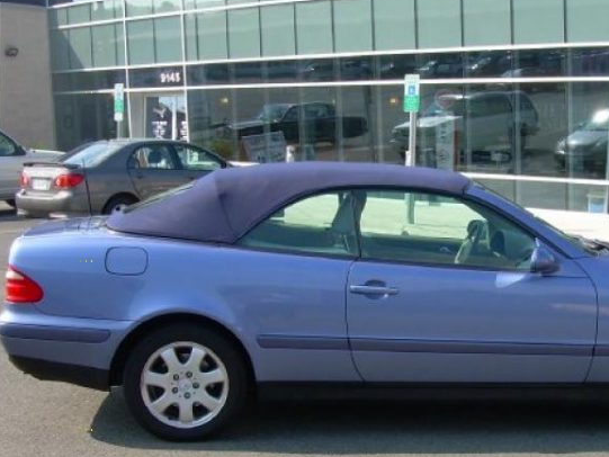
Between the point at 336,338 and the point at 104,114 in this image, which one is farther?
the point at 104,114

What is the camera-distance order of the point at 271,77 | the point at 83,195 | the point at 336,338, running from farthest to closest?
the point at 271,77, the point at 83,195, the point at 336,338

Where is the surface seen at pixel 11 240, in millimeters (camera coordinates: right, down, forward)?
(-4527, 195, 15575)

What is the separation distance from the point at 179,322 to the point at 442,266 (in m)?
1.50

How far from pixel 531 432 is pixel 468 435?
15.0 inches

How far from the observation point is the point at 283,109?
26.6 metres

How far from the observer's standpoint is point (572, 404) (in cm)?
576

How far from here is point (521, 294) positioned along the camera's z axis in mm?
5329

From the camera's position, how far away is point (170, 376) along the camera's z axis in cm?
539

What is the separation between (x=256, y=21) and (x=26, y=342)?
22530mm

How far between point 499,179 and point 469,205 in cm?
1648

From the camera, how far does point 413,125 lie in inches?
682

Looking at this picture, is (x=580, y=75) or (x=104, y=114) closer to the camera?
(x=580, y=75)

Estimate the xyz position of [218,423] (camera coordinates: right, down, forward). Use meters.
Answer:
(-0.47, 1.08, 5.40)

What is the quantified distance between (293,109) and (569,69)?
8.59 meters

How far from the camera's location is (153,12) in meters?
30.6

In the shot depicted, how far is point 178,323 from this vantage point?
17.8ft

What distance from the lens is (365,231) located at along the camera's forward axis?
556 centimetres

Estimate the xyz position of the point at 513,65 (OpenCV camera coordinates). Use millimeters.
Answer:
(4589, -3571, 21107)

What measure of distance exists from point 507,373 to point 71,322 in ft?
8.03

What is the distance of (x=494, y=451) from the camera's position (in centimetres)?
525

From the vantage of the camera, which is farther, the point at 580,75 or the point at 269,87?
the point at 269,87

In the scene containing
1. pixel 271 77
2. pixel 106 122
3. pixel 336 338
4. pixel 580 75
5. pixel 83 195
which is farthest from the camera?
pixel 106 122
